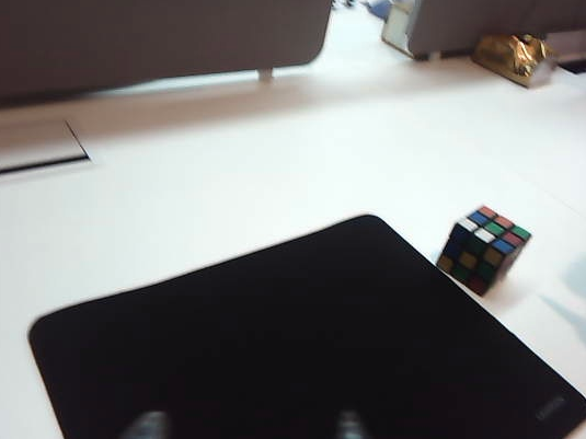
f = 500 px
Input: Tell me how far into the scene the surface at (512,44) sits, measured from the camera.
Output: Depth: 39.3 in.
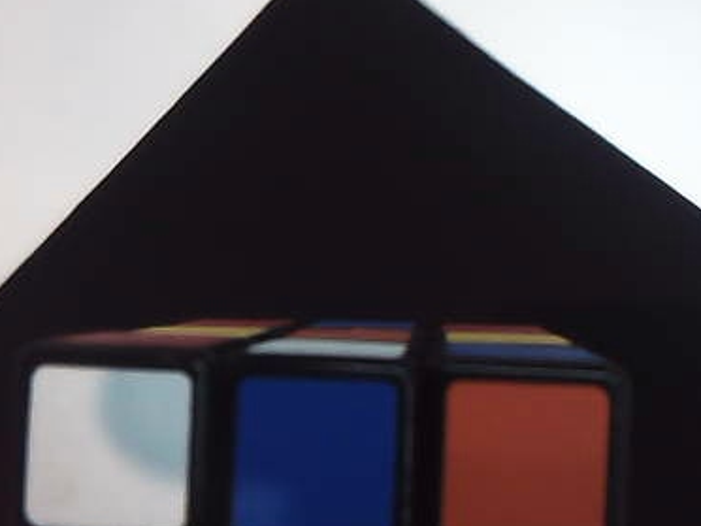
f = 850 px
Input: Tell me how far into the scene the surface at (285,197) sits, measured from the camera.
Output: Depth: 13.5 in.
